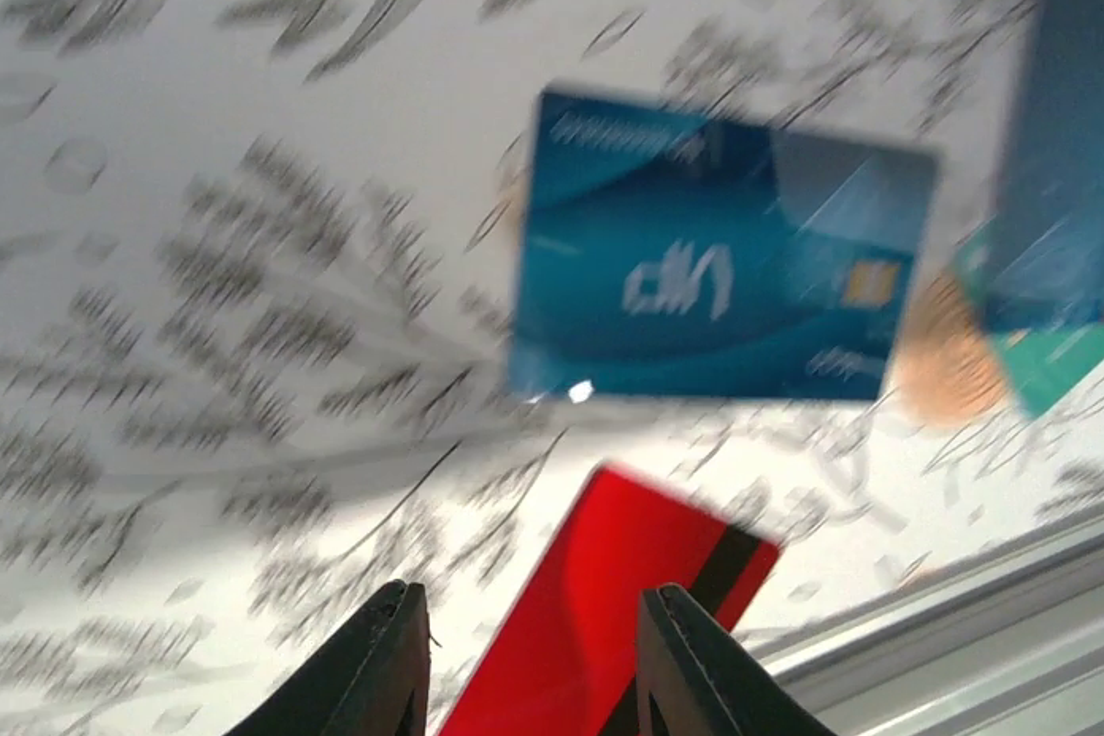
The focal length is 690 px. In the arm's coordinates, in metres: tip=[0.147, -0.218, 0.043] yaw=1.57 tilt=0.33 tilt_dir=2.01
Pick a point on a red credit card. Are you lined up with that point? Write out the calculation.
Red credit card: pixel (606, 586)
Spot straight below the gripper: (476, 495)
Gap right in the image ≈ 0.027 m
Gap up in the image ≈ -0.026 m
Image right, in the arm's axes = (cos(yaw), sin(yaw)) = (cos(1.57), sin(1.57)) = (0.001, 1.000)
Image up, in the arm's axes = (-sin(yaw), cos(yaw)) = (-1.000, 0.001)
Move = gap right × image right + gap up × image up = 0.027 × (0.001, 1.000) + (-0.026) × (-1.000, 0.001) = (0.026, 0.027) m
Goal = tip + move = (0.147, -0.218) + (0.026, 0.027) = (0.173, -0.191) m
Distance to move = √(0.026² + 0.027²) = 0.037 m
Lined up (within 0.02 m)? 0.037 ≥ 0.02, so no
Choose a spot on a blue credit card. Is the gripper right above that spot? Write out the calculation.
Blue credit card: pixel (713, 254)
Spot straight below the gripper: (476, 495)
Gap right in the image ≈ 0.047 m
Gap up in the image ≈ 0.043 m
Image right, in the arm's axes = (cos(yaw), sin(yaw)) = (cos(1.57), sin(1.57)) = (0.001, 1.000)
Image up, in the arm's axes = (-sin(yaw), cos(yaw)) = (-1.000, 0.001)
Move = gap right × image right + gap up × image up = 0.047 × (0.001, 1.000) + 0.043 × (-1.000, 0.001) = (-0.043, 0.047) m
Goal = tip + move = (0.147, -0.218) + (-0.043, 0.047) = (0.104, -0.171) m
Distance to move = √((-0.043)² + 0.047²) = 0.064 m
Lined up (within 0.02 m)? 0.064 ≥ 0.02, so no
